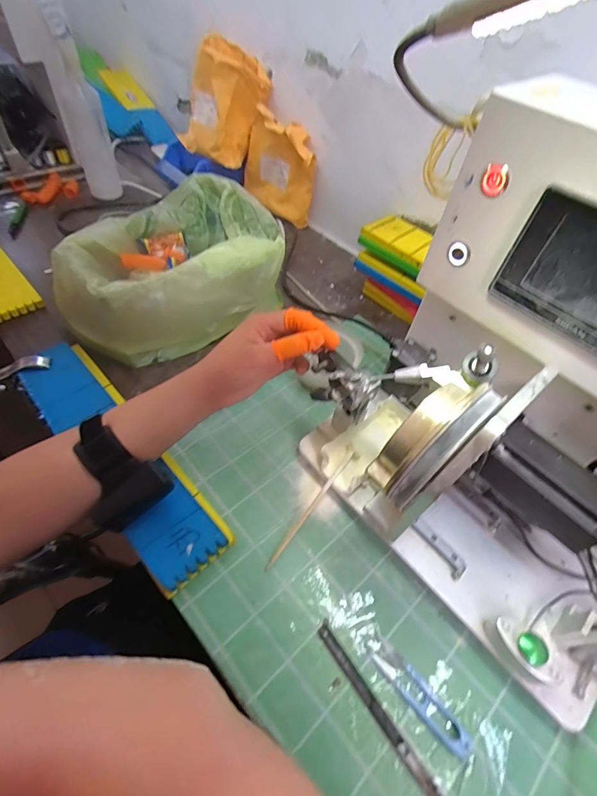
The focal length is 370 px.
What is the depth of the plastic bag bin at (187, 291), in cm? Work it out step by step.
Edges: (67, 325), (279, 223)
Real size ≈ 34.3 cm
Apparent size = √((279 - 67)² + (325 - 223)²) = 235 px
Distance = focal length · real size / apparent size = 370 · 34.3 / 235 = 54.0 cm
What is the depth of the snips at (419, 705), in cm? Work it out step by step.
Edges: (377, 648), (469, 756)
Real size ≈ 12.1 cm
Apparent size = √((469 - 377)² + (756 - 648)²) = 142 px
Distance = focal length · real size / apparent size = 370 · 12.1 / 142 = 31.5 cm
